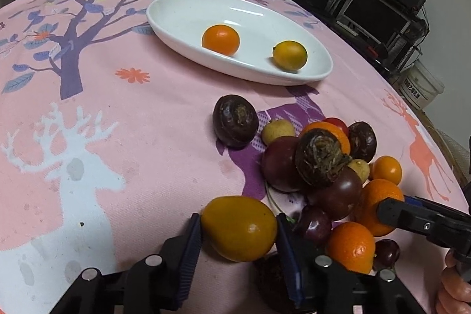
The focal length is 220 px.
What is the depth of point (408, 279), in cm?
14.3
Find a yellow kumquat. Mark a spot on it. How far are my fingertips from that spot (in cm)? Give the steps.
Where the fingertips would meet: pixel (237, 223), depth ≈ 13.1 cm
Yellow kumquat: pixel (238, 233), depth ≈ 10.0 cm
Forward = object depth - fingertip depth = 10.0 - 13.1 = -3.1 cm
Right of the fingertips ≈ 0.1 cm
Down from the fingertips ≈ -0.3 cm
Total distance = sqrt(forward^2 + right^2 + down^2) = sqrt((-3.1)^2 + 0.1^2 + (-0.3)^2) = 3.1 cm
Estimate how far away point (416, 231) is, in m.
0.107
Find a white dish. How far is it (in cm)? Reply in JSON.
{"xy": [184, 10], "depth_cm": 26.1}
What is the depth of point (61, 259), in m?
0.086
